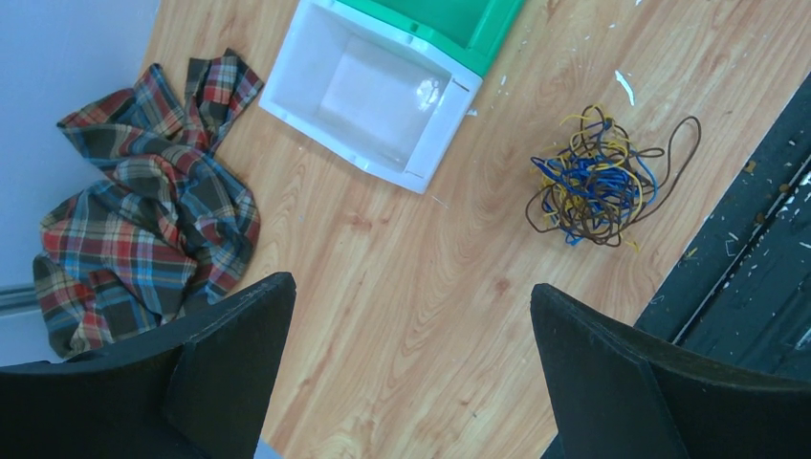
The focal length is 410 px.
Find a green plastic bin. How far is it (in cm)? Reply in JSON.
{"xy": [463, 26], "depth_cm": 40.4}
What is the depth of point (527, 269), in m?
0.40
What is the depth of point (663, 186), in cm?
34.9
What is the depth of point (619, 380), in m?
0.08
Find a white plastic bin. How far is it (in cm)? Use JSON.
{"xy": [364, 88], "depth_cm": 45.0}
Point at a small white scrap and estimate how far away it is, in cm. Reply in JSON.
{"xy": [621, 78], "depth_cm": 35.6}
